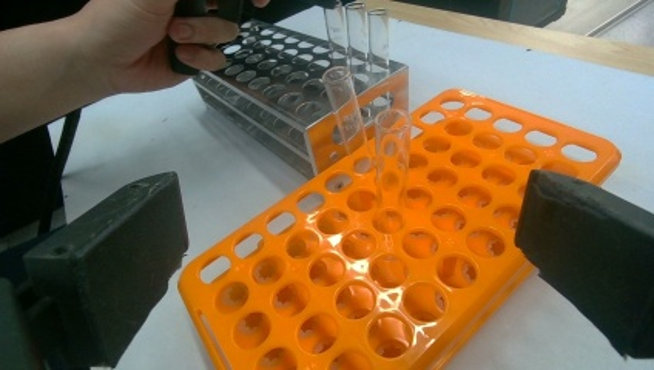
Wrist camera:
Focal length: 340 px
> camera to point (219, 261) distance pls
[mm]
227 millimetres.
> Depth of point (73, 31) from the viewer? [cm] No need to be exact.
23 centimetres.
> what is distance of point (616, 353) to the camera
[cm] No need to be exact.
16 centimetres.
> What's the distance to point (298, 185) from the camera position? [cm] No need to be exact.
29 centimetres.
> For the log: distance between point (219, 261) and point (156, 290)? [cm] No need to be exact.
16 centimetres.
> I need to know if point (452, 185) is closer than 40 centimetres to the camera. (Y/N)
Y.
